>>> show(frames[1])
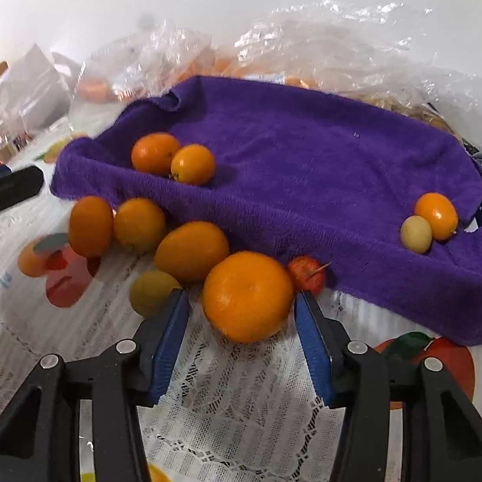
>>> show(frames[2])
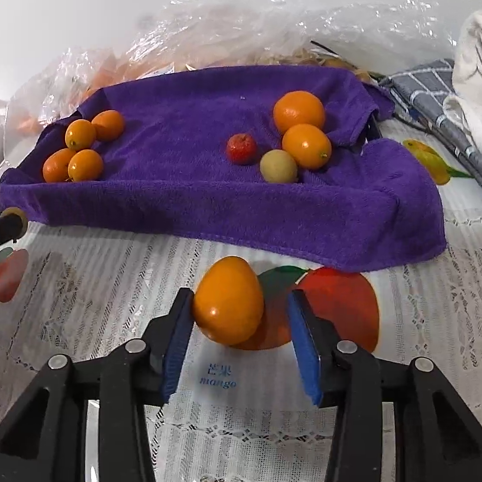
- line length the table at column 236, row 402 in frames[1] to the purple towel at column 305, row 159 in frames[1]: 19.0 cm
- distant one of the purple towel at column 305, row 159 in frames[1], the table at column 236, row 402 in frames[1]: The purple towel
